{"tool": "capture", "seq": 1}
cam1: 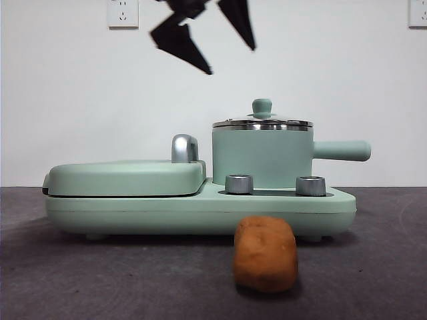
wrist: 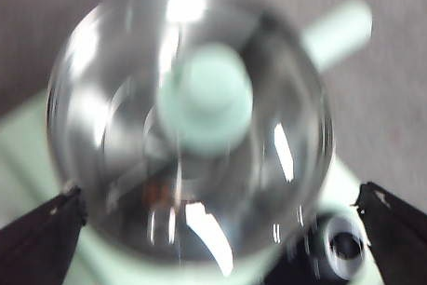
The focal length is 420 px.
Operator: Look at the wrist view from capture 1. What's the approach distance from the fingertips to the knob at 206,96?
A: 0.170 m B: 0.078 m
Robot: B
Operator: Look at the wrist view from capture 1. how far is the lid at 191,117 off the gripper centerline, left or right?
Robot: 0.017 m left
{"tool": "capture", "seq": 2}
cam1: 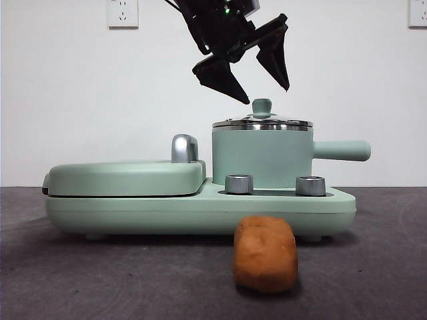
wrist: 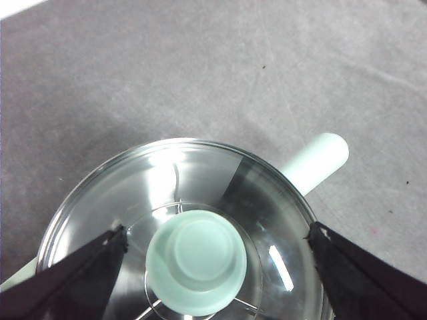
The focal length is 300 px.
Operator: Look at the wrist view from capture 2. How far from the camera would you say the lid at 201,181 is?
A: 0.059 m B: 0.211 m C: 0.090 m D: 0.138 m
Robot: B
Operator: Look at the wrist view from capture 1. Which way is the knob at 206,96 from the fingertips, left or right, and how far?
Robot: 0.009 m left
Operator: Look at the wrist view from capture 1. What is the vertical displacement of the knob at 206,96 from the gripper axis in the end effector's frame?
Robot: 0.002 m up
